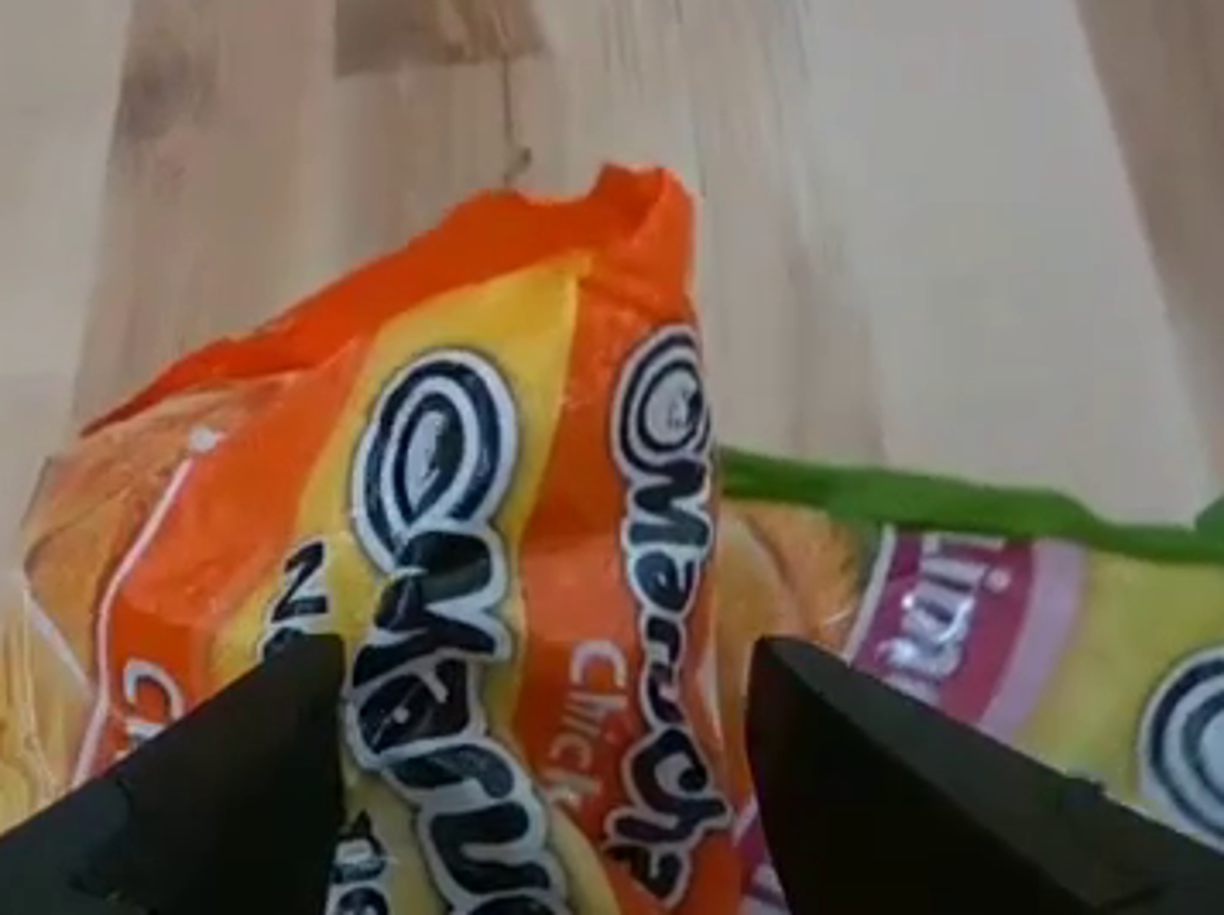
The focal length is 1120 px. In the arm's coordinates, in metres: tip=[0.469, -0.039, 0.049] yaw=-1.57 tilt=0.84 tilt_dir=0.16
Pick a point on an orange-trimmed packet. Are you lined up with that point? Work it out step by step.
Orange-trimmed packet: at (406, 697)
Where the gripper would land, going straight down: (559, 684)
Offset right in the picture ≈ -0.014 m
Offset up in the picture ≈ -0.003 m
Picture right, in the arm's axes = (cos(yaw), sin(yaw)) = (cos(-1.57), sin(-1.57)) = (0.001, -1.000)
Picture up, in the arm's axes = (-sin(yaw), cos(yaw)) = (1.000, 0.001)
Move = offset right * picture right + offset up * picture up = -0.014 * (0.001, -1.000) + (-0.003) * (1.000, 0.001) = (-0.003, 0.014) m
New position = tip + move = (0.469, -0.039) + (-0.003, 0.014) = (0.466, -0.025) m
Length of the move = sqrt((-0.003)^2 + 0.014^2) = 0.014 m
Lined up (within 0.02 m)? 0.014 < 0.02, so yes
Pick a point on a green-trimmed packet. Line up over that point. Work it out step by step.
Green-trimmed packet: at (1054, 680)
Where the gripper would land, going straight down: (559, 684)
Offset right in the picture ≈ 0.053 m
Offset up in the picture ≈ 0.004 m
Picture right, in the arm's axes = (cos(yaw), sin(yaw)) = (cos(-1.57), sin(-1.57)) = (0.001, -1.000)
Picture up, in the arm's axes = (-sin(yaw), cos(yaw)) = (1.000, 0.001)
Move = offset right * picture right + offset up * picture up = 0.053 * (0.001, -1.000) + 0.004 * (1.000, 0.001) = (0.004, -0.053) m
New position = tip + move = (0.469, -0.039) + (0.004, -0.053) = (0.473, -0.092) m
Length of the move = sqrt(0.004^2 + (-0.053)^2) = 0.053 m
Lined up already (within 0.02 m)? 0.053 >= 0.02, so no
